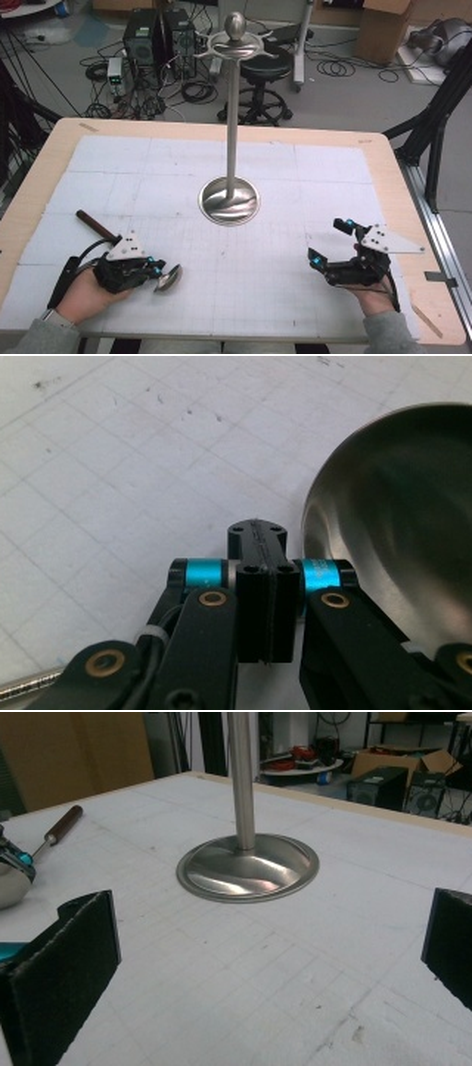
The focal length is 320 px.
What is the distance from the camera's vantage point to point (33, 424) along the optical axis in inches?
5.41

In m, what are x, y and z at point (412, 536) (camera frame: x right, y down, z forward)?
(0.052, 0.001, 0.096)

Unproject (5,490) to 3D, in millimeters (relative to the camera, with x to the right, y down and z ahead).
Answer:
(-90, -16, 120)

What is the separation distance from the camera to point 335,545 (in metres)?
0.099

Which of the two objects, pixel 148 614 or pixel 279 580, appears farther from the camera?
pixel 148 614

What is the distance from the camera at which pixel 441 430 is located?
0.289 ft

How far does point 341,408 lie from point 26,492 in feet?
0.474

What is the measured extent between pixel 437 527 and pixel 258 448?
7.6 centimetres

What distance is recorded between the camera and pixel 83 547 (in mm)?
112

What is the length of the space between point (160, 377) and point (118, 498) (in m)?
0.074

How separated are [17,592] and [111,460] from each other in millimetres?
61

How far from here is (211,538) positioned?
0.385 ft

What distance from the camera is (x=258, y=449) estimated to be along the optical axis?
140mm

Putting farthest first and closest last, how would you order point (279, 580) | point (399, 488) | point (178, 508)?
point (178, 508)
point (399, 488)
point (279, 580)

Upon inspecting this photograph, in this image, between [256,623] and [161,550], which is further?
[161,550]

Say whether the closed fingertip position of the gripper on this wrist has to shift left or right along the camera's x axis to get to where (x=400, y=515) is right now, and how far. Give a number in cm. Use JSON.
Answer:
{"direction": "right", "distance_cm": 4.3}

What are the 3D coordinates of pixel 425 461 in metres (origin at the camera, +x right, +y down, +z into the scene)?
(0.053, -0.020, 0.092)

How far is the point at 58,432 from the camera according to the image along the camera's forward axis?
136 millimetres

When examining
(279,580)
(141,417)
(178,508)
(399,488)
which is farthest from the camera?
(141,417)

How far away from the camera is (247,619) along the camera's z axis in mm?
74

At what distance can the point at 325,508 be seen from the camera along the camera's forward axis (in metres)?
0.098

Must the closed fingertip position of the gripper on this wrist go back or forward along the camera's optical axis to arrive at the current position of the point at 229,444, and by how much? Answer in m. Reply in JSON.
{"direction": "forward", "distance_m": 0.026}

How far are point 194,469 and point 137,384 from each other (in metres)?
0.060

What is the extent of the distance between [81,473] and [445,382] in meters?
0.187

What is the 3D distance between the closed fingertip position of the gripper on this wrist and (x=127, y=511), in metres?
0.049

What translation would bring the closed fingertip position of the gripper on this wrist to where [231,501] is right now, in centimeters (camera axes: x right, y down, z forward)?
(-0.7, -2.0, 1.2)
